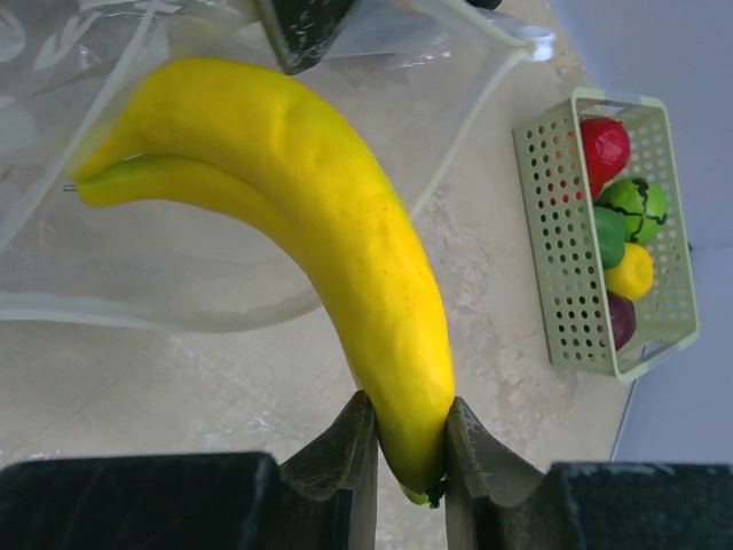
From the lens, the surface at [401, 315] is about 12.4 centimeters away.
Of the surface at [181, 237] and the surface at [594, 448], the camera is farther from the surface at [594, 448].
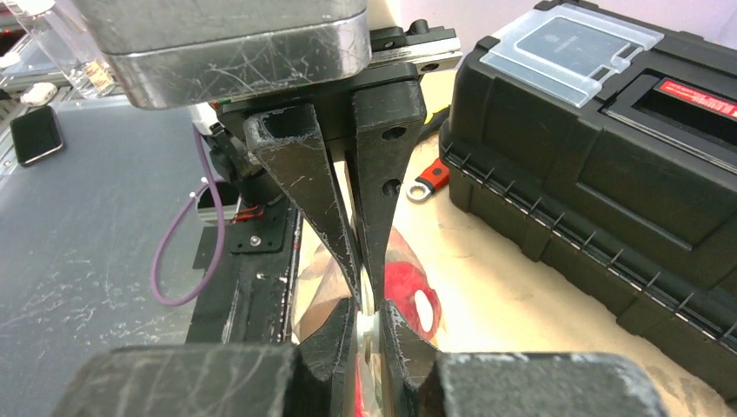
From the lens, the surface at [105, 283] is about 48.4 centimeters away.
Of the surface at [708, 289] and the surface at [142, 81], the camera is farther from the surface at [708, 289].
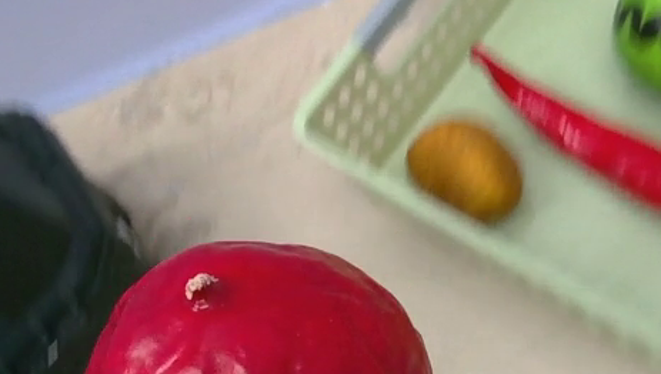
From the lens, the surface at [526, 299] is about 33.4 centimeters away.
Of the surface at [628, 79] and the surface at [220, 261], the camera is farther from the surface at [628, 79].
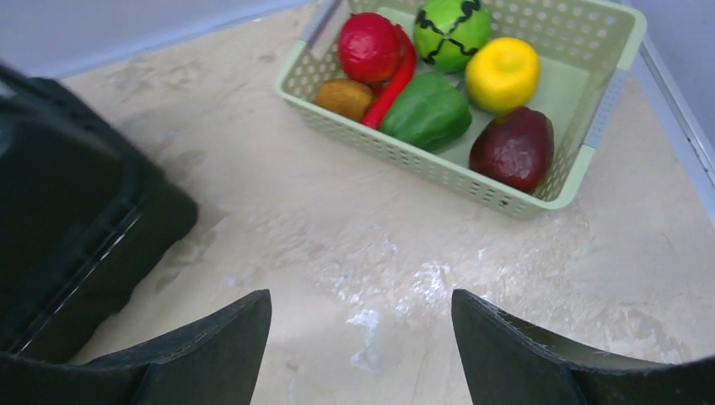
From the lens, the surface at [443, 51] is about 37.2 centimeters away.
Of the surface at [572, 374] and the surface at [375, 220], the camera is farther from the surface at [375, 220].
